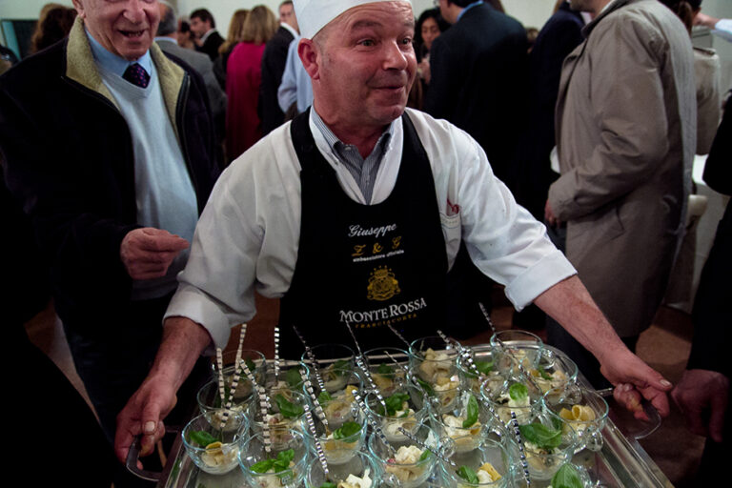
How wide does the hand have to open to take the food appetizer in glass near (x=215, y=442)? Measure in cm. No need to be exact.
7 cm
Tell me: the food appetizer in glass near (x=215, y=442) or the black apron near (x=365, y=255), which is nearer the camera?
the food appetizer in glass
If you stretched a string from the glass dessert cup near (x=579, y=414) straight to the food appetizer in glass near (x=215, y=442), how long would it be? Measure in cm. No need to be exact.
45 cm
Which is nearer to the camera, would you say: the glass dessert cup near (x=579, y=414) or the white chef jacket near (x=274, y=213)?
the glass dessert cup
